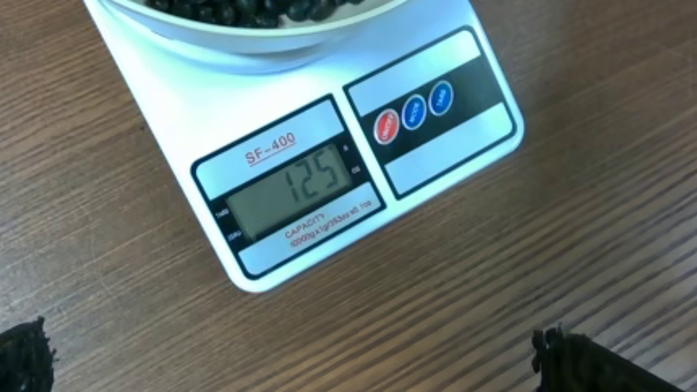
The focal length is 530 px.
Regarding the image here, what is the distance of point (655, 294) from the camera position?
28.2cm

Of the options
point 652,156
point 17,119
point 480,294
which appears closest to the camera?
point 17,119

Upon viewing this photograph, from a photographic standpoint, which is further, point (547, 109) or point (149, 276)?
point (547, 109)

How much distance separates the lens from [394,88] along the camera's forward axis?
232 millimetres

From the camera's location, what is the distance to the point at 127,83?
0.226 meters

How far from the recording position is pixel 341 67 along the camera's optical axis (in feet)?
0.737

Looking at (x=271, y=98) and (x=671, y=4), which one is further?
(x=671, y=4)

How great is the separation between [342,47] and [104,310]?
0.502 feet

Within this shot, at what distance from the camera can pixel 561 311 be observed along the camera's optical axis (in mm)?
270

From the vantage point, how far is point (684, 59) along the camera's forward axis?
29.3 cm

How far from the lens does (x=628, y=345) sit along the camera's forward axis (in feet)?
0.912

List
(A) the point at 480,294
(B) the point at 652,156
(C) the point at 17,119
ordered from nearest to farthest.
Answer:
(C) the point at 17,119 → (A) the point at 480,294 → (B) the point at 652,156

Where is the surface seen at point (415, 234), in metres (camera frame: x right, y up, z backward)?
(0.031, -0.018, -0.255)

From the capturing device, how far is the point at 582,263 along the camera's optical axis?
0.274 metres

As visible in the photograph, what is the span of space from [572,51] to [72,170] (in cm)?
25.1

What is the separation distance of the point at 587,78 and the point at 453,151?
9.4 centimetres

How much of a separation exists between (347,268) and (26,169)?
0.148m

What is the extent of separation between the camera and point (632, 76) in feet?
0.934

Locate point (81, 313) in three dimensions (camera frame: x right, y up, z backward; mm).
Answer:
(-115, -50, -219)

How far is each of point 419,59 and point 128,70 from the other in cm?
12.4

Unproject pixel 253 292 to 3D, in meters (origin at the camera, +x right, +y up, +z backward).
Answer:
(-0.043, -0.043, -0.236)

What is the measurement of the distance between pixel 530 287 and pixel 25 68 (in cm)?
25.6

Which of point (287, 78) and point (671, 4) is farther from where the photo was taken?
point (671, 4)
